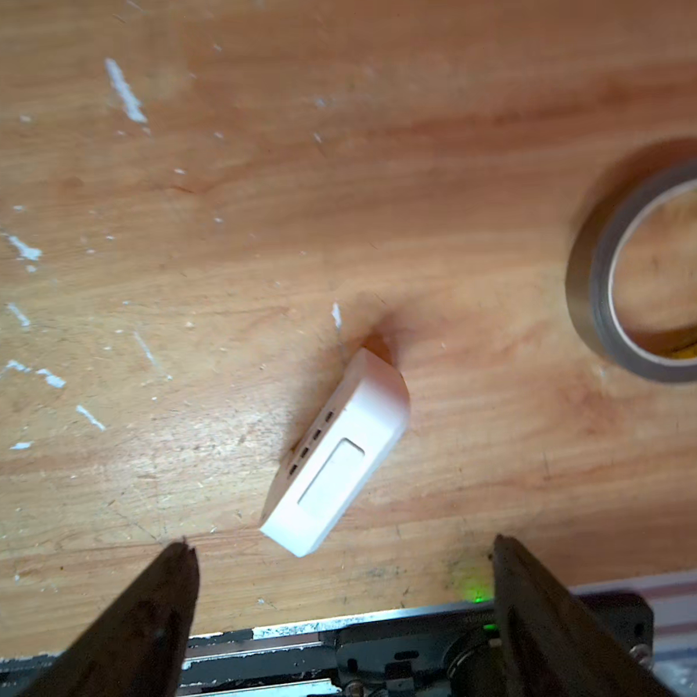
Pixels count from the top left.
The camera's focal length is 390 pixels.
To be level with the digital clock at (341, 445), the gripper must still advance 67 mm.
